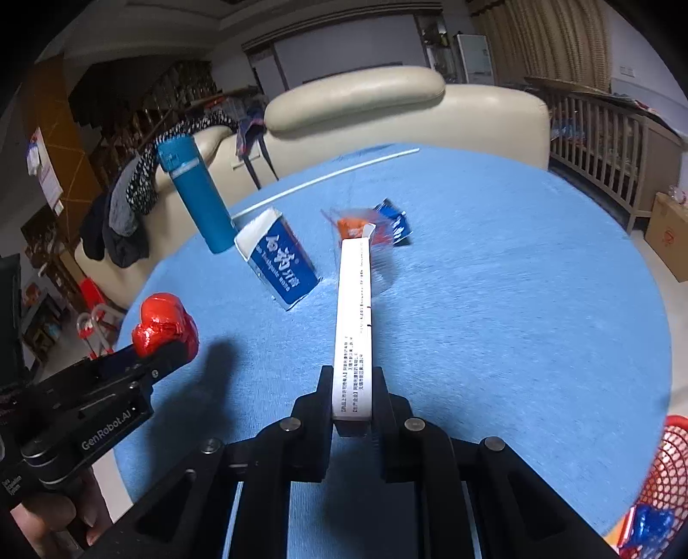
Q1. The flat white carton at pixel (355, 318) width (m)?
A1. Somewhere near 0.015 m.

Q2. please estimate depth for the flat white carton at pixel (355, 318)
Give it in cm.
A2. Roughly 11.6 cm.

